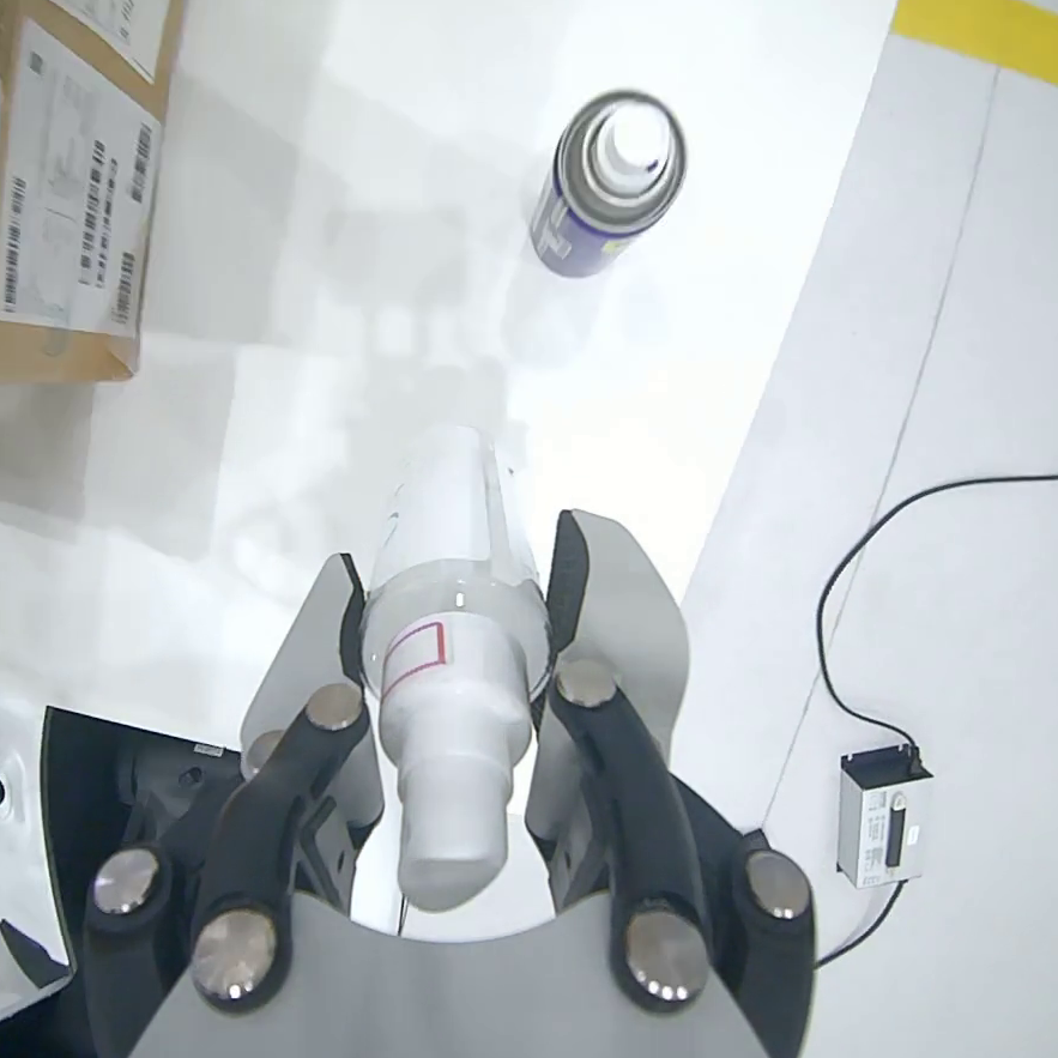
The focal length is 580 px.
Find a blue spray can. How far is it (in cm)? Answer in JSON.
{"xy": [611, 187], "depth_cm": 18.9}
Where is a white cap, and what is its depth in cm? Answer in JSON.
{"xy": [447, 634], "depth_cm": 9.5}
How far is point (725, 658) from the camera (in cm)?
98.0
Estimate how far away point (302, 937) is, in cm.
6.2
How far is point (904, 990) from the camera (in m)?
1.124
